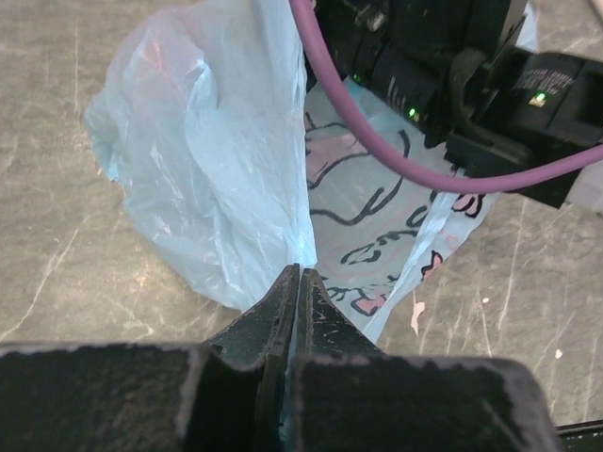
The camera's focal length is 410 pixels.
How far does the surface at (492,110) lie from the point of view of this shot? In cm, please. 22.6 cm
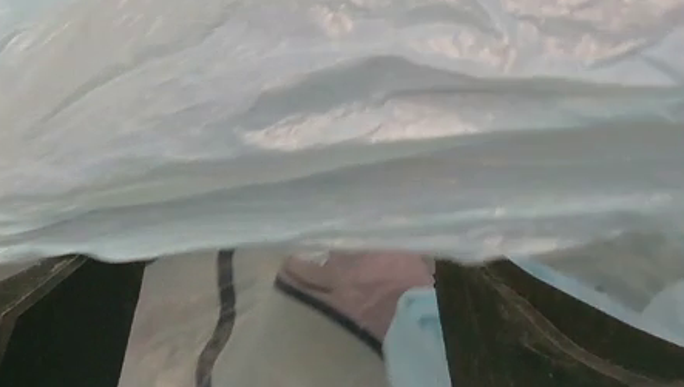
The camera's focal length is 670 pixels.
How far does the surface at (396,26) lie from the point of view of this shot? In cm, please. 12.3 cm
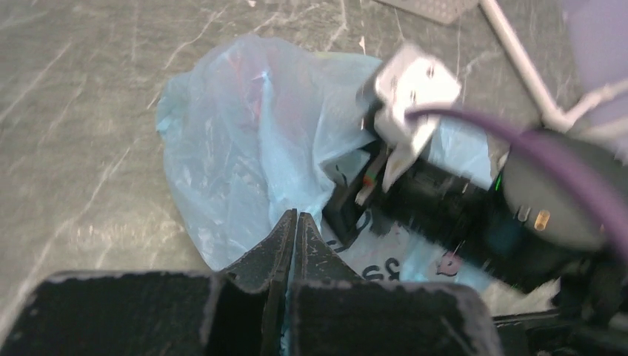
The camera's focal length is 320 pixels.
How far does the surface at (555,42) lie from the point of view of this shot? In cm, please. 74.7 cm
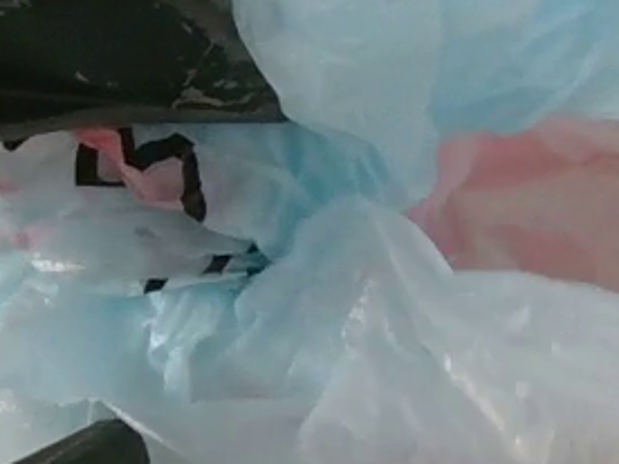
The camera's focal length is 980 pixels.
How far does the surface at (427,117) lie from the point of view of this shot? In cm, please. 13.7 cm
